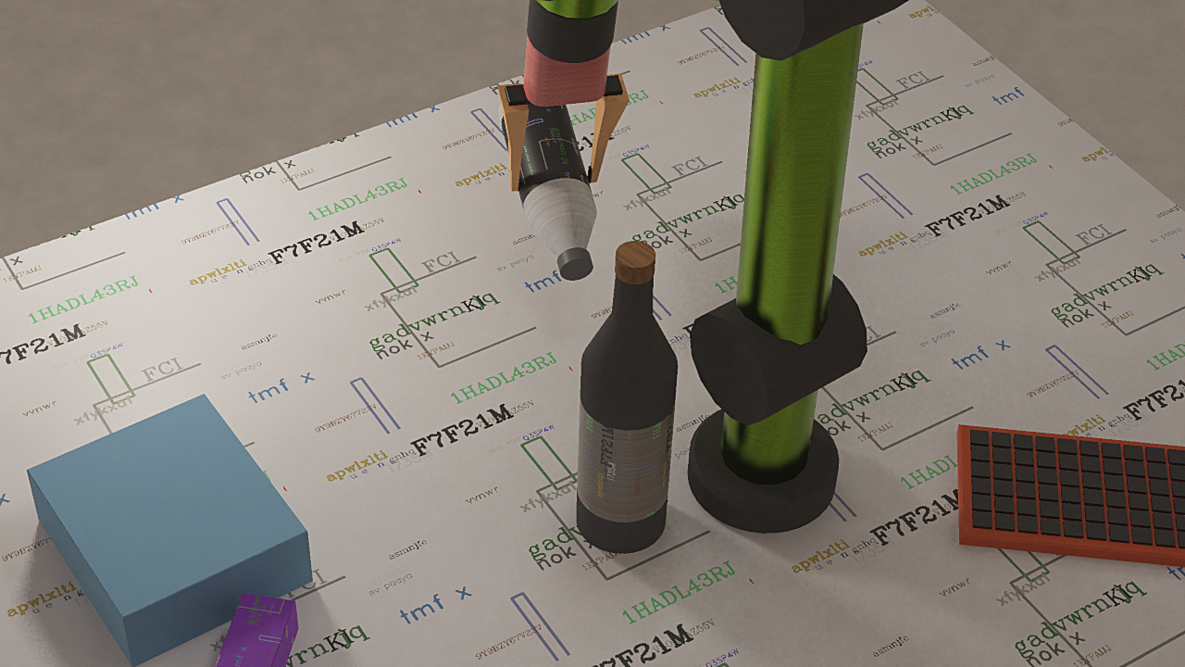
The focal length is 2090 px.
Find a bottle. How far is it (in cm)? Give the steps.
Pixel: (556, 188)
Endpoints: (521, 200), (587, 182)
Apparent size = sqrt((587 - 521)**2 + (200 - 182)**2) = 68 px
Actual size ~ 6.1 cm
Distance = focal length * actual size / apparent size = 2090 * 6.1 / 68 = 187.5 cm
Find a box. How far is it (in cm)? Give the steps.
Pixel: (169, 527)
Endpoints: (72, 572), (267, 478)
Apparent size = sqrt((267 - 72)**2 + (572 - 478)**2) = 216 px
Actual size ~ 17.1 cm
Distance = focal length * actual size / apparent size = 2090 * 17.1 / 216 = 165.5 cm
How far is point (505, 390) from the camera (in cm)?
186.8
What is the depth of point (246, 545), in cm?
164.9
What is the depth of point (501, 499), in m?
1.775
